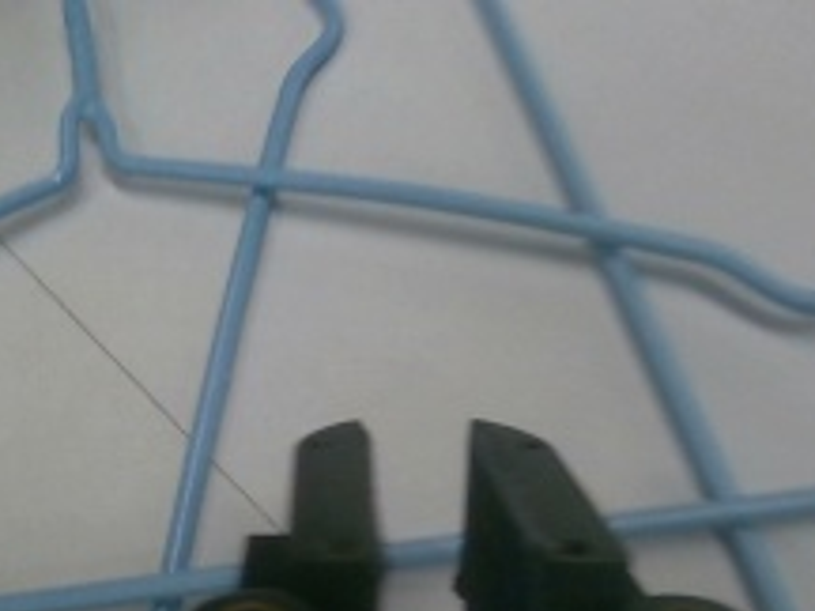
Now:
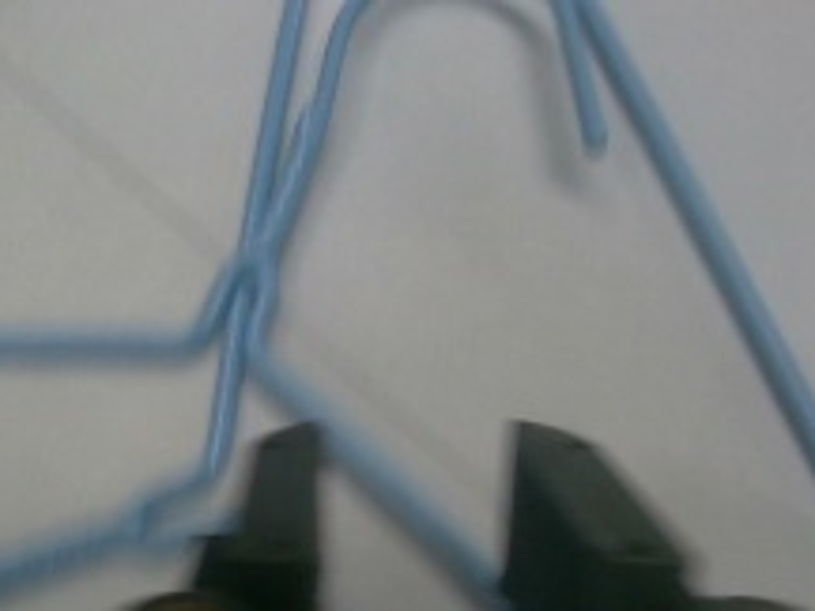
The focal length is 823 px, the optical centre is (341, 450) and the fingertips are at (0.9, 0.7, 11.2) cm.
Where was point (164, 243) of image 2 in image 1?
[115, 382]
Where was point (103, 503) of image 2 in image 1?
out of view
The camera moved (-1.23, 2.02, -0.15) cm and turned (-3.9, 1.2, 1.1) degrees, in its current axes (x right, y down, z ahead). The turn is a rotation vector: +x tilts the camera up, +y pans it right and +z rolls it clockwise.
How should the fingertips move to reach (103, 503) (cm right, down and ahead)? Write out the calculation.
Same point in image 1: out of view, so can't triangulate
Depth ≈ 15.0 cm
Right of the camera = (x − centre x) × depth ÷ focal length = (103 − 341) × 15.0 ÷ 823 = -4.3 cm
Down from the camera = (y − centre y) × depth ÷ focal length = (503 − 450) × 15.0 ÷ 823 = 1.0 cm
Offset = (right, down, depth) − fingertips = (-4.3, 1.0, 15.0) − (0.9, 0.7, 11.2) = (-5.2, 0.3, 3.8) cm
If I closed now, would that point be between the fingertips? no
